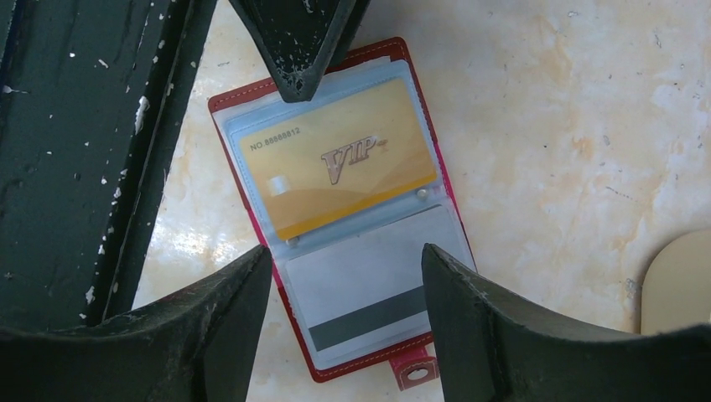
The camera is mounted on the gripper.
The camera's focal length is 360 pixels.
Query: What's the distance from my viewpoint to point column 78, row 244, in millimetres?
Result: It's 178 mm away.
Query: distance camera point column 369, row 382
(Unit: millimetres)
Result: Approximately 201 mm.
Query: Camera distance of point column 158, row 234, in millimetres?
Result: That's 183 mm.
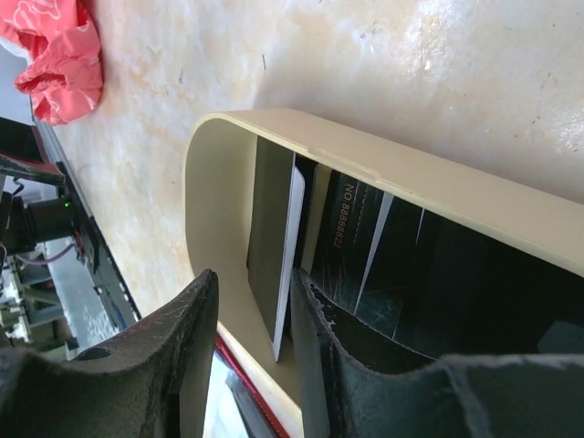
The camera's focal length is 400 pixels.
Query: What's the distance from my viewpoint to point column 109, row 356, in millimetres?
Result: It's 67 mm away.
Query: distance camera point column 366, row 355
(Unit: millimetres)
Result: Approximately 73 mm.
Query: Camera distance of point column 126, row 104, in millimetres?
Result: That's 345 mm.
